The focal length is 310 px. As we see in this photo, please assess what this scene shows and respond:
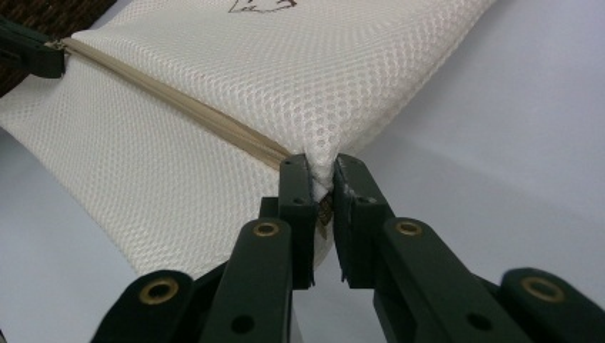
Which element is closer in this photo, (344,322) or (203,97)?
(344,322)

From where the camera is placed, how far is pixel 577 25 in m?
0.165

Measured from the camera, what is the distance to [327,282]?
15.4 centimetres

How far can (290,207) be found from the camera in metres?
0.077

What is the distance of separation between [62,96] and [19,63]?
0.031 metres

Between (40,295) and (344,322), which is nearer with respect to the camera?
(344,322)

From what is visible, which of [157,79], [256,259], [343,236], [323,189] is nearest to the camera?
[256,259]

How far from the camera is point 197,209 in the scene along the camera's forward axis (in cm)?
16.3

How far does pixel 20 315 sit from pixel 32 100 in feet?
0.515

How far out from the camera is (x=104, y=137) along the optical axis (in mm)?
201

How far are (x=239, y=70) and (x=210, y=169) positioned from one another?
2.21 inches

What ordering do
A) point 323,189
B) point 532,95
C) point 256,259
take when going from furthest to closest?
point 532,95
point 323,189
point 256,259

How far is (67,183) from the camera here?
196 millimetres

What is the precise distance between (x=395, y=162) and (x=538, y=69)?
0.089 m

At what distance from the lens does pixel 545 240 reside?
0.134 meters

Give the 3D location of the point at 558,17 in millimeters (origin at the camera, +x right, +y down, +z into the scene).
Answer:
(142, -85, 170)

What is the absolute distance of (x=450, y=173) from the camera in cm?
15.8

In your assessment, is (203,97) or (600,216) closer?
(600,216)

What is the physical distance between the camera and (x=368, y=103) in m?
0.127

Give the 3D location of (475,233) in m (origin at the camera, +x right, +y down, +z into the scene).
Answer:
(0.081, 0.029, 0.144)

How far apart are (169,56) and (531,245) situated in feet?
0.728

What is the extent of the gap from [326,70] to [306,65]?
0.060ft

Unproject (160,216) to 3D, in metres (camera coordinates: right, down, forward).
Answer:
(-0.078, 0.025, 0.171)
